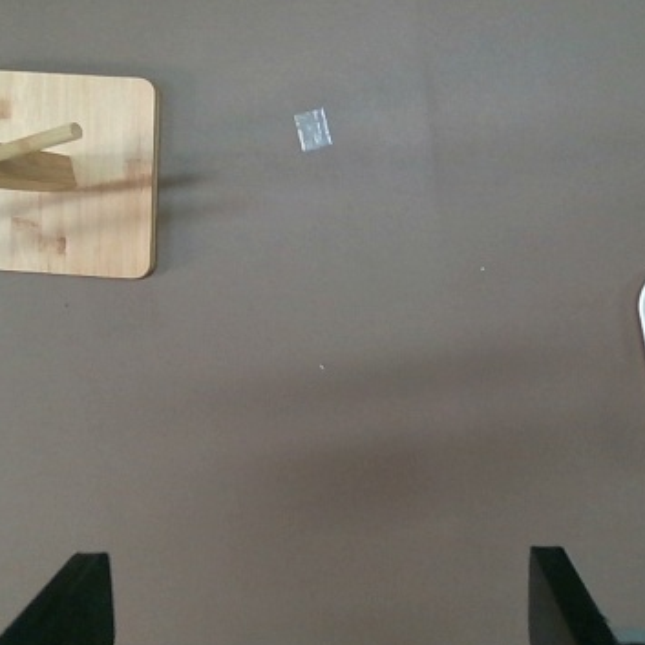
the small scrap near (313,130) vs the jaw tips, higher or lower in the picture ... higher
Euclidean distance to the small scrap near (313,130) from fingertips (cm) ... 44.7
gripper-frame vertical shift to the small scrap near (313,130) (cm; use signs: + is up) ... 16.0
